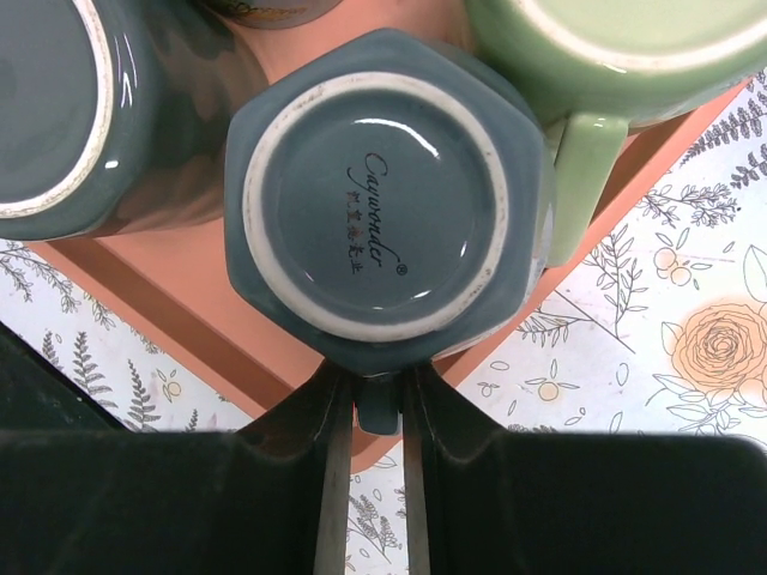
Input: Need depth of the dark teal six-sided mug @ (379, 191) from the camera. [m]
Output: about 0.083 m
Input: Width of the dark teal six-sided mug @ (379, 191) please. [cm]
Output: about 6.3 cm
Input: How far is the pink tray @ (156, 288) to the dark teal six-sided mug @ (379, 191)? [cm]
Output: about 17.0 cm
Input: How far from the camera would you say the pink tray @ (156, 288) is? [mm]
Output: about 216 mm
